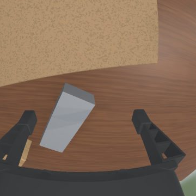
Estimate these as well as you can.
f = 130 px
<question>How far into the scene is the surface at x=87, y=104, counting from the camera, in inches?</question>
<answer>~4.4 inches</answer>
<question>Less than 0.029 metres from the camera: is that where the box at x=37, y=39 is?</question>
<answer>no</answer>
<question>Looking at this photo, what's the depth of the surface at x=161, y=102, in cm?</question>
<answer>~14.3 centimetres</answer>
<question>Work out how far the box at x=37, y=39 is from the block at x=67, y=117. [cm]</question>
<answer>~7.4 centimetres</answer>
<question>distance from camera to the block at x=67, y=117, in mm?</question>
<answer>~118 millimetres</answer>
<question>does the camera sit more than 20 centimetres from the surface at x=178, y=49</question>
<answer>no</answer>
